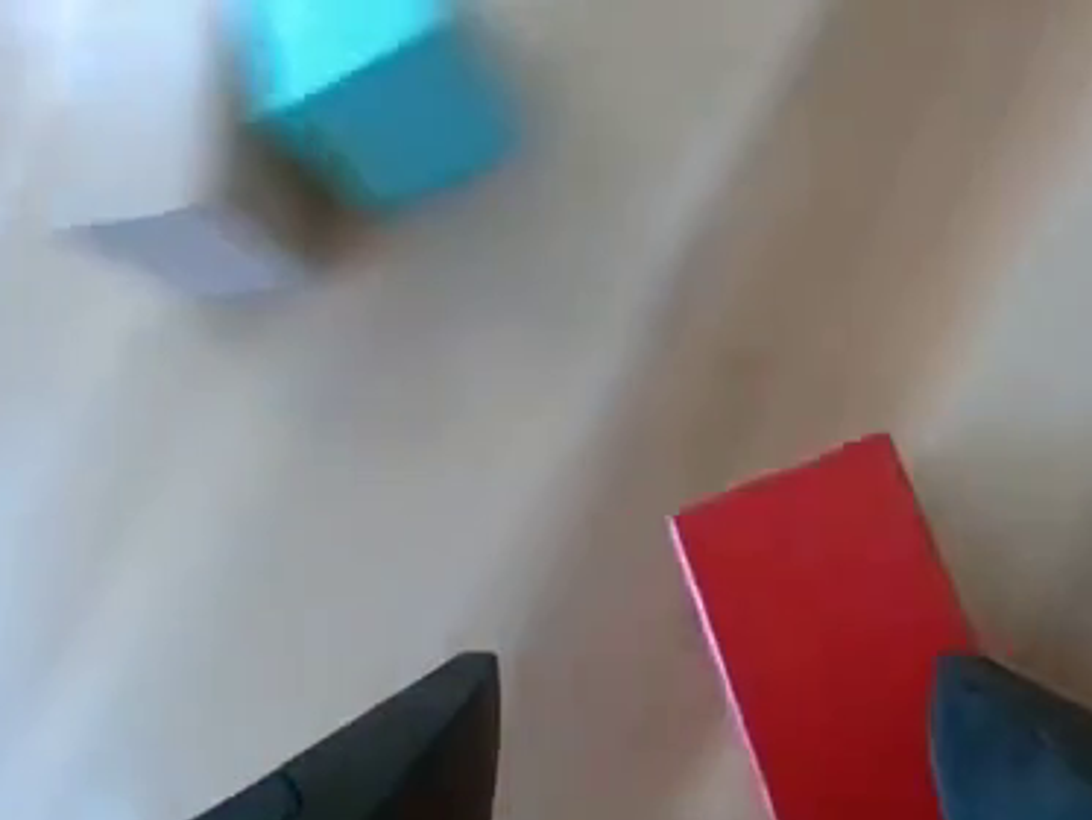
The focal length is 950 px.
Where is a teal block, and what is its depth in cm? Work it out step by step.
Location: (376, 89)
Edge pixels: (253, 105), (507, 105)
Size in the image = 507 - 253 = 254 px
Actual size ≈ 3.8 cm
Depth = focal length * actual size / size in the image = 950 * 3.8 / 254 = 14.2 cm
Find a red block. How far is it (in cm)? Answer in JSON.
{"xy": [818, 575], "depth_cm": 11.7}
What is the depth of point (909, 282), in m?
0.137
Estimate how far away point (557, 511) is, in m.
0.147
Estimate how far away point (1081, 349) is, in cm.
12.9
